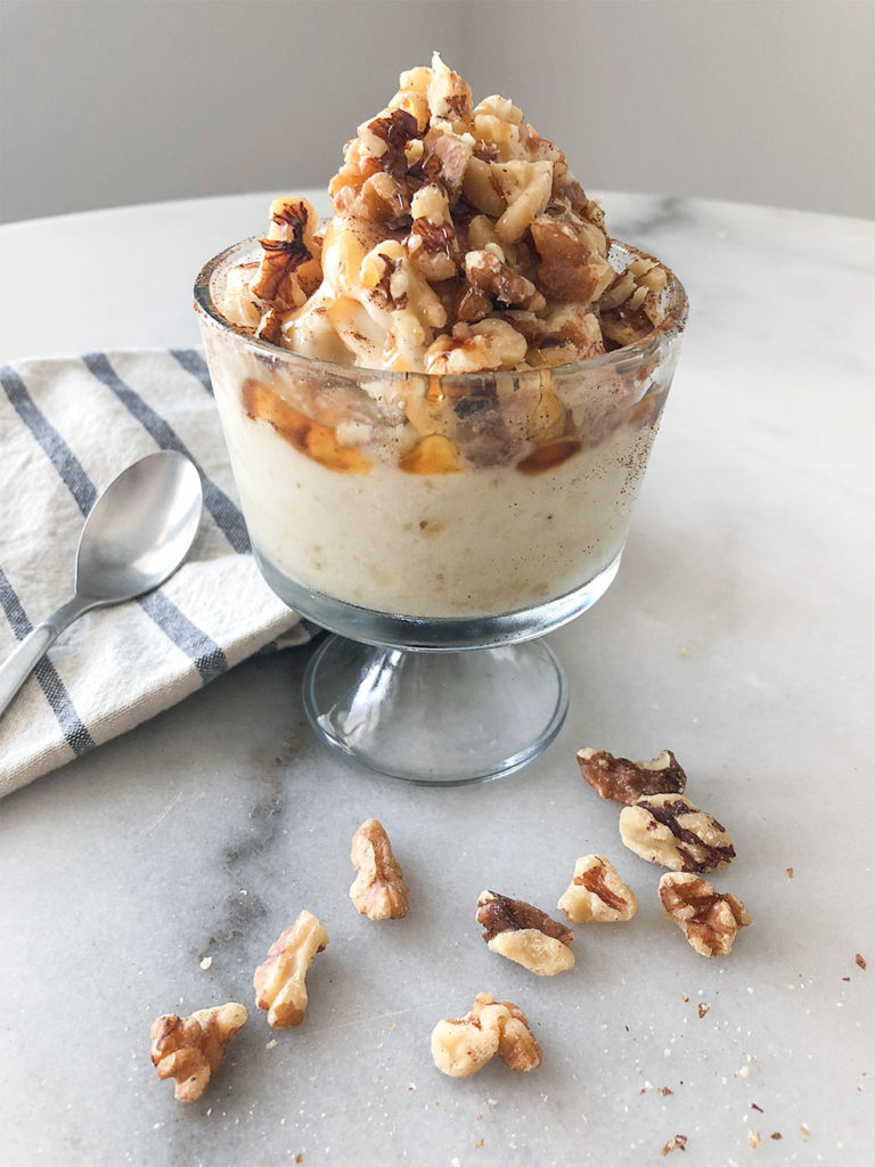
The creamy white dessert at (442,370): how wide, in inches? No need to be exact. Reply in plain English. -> To fit around the creamy white dessert at (442,370), the fingers should spread 3 inches.
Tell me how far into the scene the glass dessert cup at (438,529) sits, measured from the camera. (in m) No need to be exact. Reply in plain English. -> Measured from the camera, the glass dessert cup at (438,529) is 0.32 meters away.
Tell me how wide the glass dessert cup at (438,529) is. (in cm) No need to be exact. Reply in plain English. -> Side to side, the width of the glass dessert cup at (438,529) is about 8 centimeters.
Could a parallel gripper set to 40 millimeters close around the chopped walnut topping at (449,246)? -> No.
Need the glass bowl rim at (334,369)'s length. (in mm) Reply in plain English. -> The true length of the glass bowl rim at (334,369), not its pixel size, is 92 millimeters.
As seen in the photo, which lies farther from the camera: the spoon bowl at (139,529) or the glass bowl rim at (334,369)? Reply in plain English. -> Measured from the camera, the farther of the spoon bowl at (139,529) and the glass bowl rim at (334,369) is the spoon bowl.
